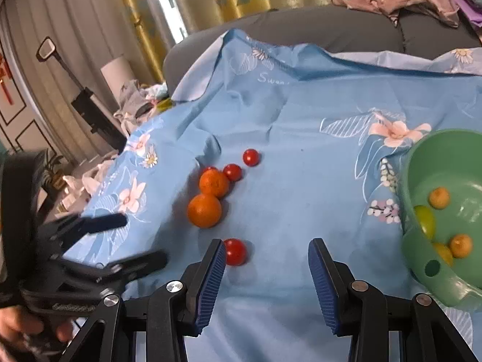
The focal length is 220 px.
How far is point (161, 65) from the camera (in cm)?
100.9
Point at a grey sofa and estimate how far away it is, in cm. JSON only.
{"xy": [342, 23], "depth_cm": 46.2}
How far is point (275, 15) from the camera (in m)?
0.520
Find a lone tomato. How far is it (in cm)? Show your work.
Pixel: (234, 251)
Opposite edges: (234, 238), (238, 266)
Size in pixels = √((238 − 234)² + (266 − 238)²) = 28 px
True size ≈ 3.0 cm
Depth = focal length × true size / size in pixels = 220 × 3.0 / 28 = 23.6 cm
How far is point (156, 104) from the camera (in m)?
0.711
